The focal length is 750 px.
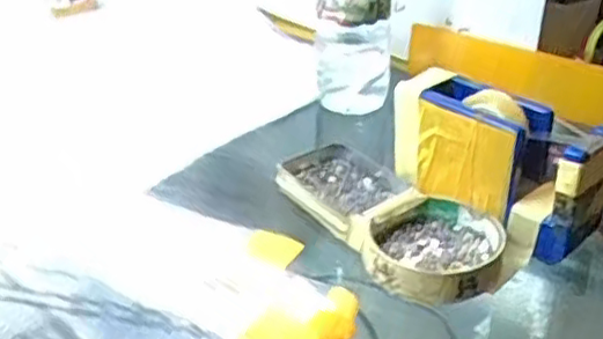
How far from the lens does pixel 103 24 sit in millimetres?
803

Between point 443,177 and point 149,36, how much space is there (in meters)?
0.44

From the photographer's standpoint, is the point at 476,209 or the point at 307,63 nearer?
the point at 476,209

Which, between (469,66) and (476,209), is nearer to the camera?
(476,209)

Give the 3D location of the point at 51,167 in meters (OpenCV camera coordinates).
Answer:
(-0.277, -0.003, 0.850)

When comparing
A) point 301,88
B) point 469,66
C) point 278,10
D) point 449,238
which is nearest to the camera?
point 449,238

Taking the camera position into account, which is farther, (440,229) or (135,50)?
(135,50)

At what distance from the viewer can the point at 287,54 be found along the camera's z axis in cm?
80.1

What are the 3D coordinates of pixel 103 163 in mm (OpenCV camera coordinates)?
(-221, -7, 853)

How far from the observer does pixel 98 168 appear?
857mm

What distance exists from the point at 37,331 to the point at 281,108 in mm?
487

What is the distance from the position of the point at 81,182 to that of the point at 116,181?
3.8 cm

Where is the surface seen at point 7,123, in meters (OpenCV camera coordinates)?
(-0.311, -0.049, 0.812)

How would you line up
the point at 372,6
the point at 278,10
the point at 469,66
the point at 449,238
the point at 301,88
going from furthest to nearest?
the point at 278,10, the point at 301,88, the point at 469,66, the point at 372,6, the point at 449,238

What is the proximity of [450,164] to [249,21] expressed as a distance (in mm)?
386

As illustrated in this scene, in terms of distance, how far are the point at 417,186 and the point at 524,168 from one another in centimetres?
7.3

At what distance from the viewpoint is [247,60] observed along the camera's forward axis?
0.81 meters

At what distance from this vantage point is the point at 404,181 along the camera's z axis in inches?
20.38

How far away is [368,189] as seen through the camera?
535mm

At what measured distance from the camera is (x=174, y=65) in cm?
82.5

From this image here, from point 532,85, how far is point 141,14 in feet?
1.35

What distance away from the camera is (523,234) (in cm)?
46.1

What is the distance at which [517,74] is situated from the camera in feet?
2.21
